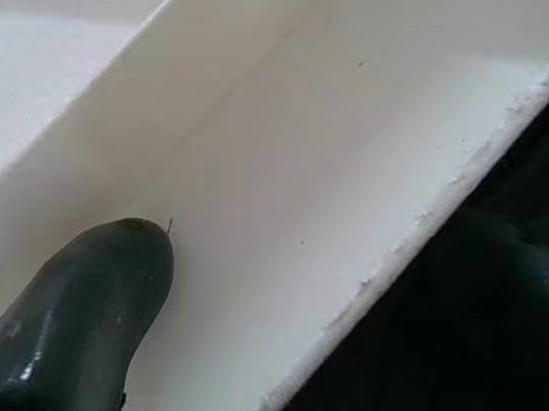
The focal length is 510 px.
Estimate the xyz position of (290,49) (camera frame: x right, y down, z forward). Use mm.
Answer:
(3, -34, 114)

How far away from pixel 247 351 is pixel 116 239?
1.16 inches

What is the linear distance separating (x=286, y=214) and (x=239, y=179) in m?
0.013

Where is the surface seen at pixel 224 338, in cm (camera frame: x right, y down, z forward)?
(-0.9, 2.4, 9.1)

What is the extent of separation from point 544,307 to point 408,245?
0.83 inches

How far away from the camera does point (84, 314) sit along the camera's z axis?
6.5cm

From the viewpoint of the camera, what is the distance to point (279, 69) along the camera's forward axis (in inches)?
4.43

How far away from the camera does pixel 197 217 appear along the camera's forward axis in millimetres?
104

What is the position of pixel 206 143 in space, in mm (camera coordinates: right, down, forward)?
(-15, -13, 110)

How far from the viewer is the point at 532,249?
2.86 inches

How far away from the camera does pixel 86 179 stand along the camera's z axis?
9.6 cm

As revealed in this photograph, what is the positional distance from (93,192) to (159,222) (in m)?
0.014

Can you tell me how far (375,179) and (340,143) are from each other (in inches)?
0.44

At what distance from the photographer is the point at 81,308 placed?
6.5 cm

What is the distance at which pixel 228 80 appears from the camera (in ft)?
0.364

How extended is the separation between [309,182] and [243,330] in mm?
31

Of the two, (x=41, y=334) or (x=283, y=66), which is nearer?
(x=41, y=334)

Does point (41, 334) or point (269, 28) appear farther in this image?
point (269, 28)

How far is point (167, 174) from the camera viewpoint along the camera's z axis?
108 millimetres

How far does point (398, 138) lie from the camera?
9.9 centimetres
